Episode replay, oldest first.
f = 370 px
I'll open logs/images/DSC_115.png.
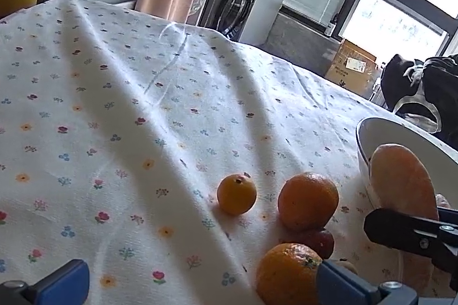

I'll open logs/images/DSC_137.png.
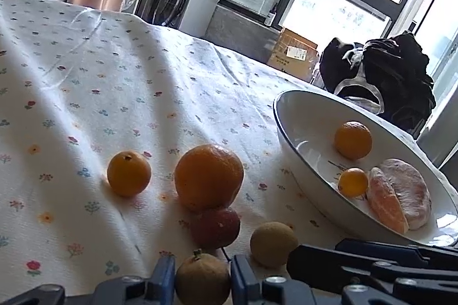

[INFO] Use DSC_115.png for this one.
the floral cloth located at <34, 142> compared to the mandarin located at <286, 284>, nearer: The mandarin.
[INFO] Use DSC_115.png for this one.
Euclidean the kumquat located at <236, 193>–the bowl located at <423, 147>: 27.6 cm.
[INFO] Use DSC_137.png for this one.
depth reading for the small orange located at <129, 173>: 20.0 cm.
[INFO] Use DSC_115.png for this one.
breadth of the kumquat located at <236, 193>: 2.5 cm.
